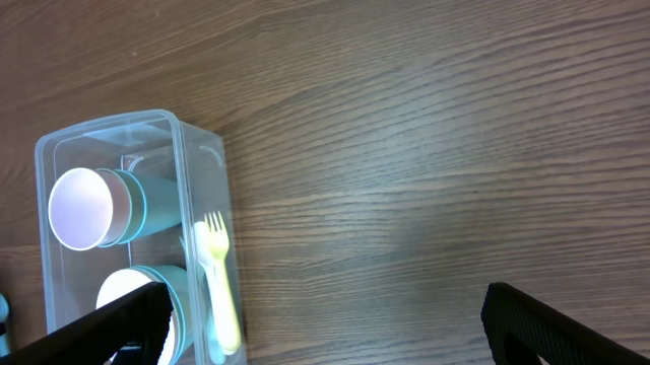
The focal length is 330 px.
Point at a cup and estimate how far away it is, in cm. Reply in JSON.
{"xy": [88, 204], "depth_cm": 29.6}
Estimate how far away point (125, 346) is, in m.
0.077
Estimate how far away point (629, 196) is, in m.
0.289
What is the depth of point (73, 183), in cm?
30.1
